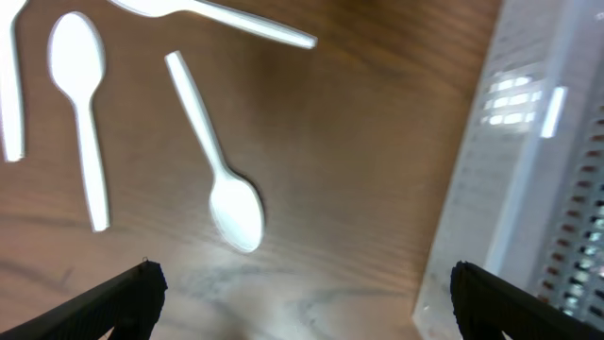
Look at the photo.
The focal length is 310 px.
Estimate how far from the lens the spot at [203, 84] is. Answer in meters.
It's 0.248 meters away.

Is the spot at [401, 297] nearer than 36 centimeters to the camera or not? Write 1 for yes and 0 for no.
1

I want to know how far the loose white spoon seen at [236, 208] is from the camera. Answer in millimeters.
259 millimeters.

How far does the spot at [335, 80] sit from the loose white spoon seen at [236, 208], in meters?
They're about 0.135 meters apart.

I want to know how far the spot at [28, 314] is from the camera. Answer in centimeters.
Around 25.6 centimeters.

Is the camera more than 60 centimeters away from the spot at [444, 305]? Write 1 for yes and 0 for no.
0

